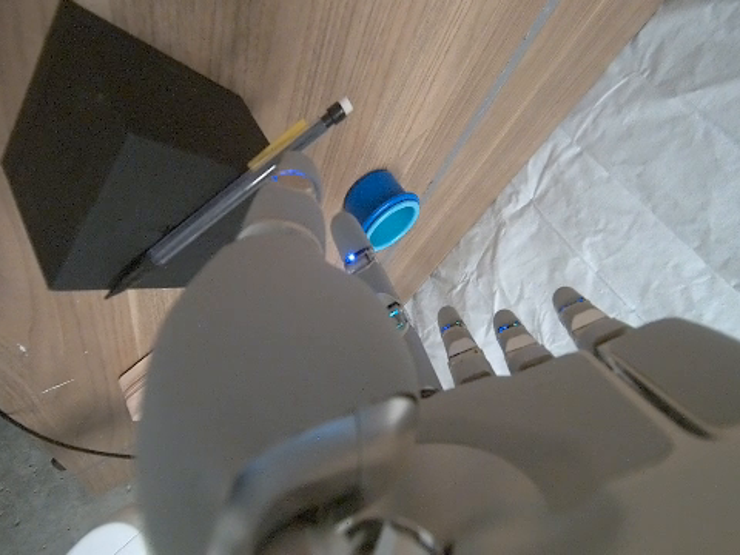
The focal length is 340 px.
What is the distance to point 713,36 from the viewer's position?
41.2cm

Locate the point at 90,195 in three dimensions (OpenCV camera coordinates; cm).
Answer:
(-11.1, -3.0, 14.7)

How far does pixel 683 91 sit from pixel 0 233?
2.323 ft

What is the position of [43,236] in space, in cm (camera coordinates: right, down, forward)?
(-14.6, -1.6, 16.7)

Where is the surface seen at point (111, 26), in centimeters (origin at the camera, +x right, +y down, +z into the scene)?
(-11.7, -10.5, 17.1)

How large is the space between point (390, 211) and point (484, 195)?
34.9 centimetres

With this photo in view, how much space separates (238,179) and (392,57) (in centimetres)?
17.0

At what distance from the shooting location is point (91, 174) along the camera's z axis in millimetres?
146

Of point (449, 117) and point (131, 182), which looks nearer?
point (131, 182)

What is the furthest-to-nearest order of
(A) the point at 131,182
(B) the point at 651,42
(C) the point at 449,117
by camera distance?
(B) the point at 651,42 → (C) the point at 449,117 → (A) the point at 131,182

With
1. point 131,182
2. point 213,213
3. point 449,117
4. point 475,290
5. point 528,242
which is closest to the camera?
point 131,182

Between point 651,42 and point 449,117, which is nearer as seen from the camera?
point 449,117

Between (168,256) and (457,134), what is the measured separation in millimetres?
346

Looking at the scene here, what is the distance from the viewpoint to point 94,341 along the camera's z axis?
13.27 inches

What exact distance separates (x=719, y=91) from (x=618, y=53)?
0.457 feet

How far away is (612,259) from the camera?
0.55 metres

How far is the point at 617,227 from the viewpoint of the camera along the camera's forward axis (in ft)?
1.74

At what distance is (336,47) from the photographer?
24.1 centimetres

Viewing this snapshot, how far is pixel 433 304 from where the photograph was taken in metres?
0.87

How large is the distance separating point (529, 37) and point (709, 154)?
0.31 meters

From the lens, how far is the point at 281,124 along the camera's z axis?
0.870 ft

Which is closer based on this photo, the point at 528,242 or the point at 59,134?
the point at 59,134

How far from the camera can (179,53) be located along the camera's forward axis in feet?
0.64
